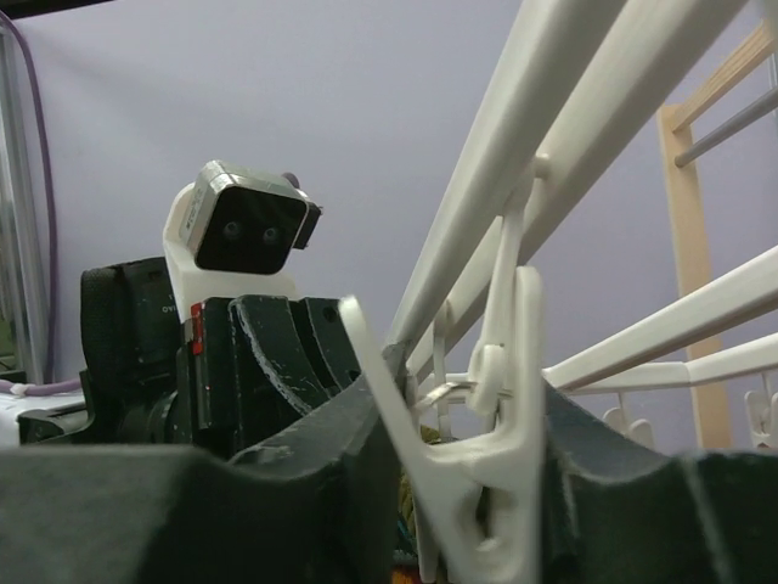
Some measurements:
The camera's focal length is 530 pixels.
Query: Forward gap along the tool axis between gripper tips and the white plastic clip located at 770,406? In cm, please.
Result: 7.1
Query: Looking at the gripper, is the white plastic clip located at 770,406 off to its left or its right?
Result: right
